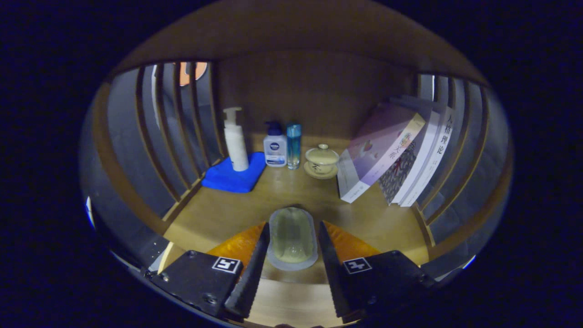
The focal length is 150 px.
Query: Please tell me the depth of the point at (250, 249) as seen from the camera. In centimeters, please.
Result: About 8.9 centimeters.
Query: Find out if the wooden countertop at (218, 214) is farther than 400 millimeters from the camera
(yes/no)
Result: No.
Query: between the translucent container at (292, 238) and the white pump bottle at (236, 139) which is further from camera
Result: The white pump bottle.
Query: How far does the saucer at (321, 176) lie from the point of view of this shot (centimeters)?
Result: About 34.2 centimeters.
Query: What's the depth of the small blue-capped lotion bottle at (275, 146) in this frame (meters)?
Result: About 0.357 meters.
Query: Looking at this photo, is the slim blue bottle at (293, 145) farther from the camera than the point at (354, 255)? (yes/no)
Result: Yes.
